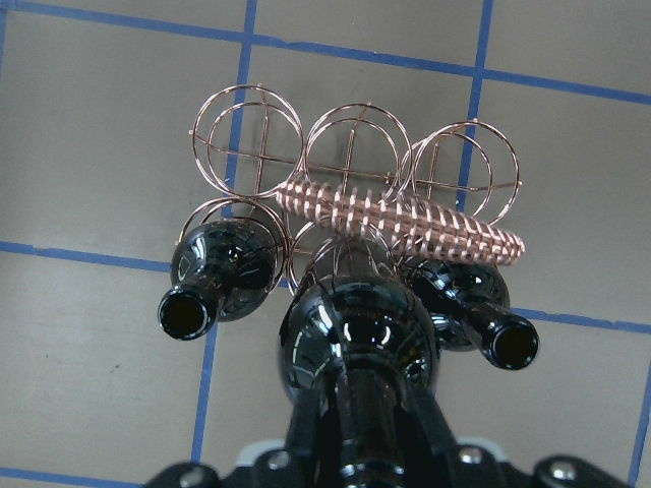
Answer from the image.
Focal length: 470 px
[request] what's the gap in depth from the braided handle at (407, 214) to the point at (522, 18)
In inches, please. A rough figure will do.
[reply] About 12 inches.
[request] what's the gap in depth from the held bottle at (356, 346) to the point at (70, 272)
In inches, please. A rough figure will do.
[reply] About 12 inches.
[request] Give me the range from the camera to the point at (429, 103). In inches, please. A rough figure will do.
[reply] About 19 inches.
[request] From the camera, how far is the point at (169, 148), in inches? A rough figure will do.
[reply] About 19 inches.
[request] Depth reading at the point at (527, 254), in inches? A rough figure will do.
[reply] About 19 inches.
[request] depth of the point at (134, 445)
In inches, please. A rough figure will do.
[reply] About 19 inches.
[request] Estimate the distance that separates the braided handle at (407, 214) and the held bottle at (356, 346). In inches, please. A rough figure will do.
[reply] About 2 inches.
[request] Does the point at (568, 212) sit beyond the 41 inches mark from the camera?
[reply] Nope.
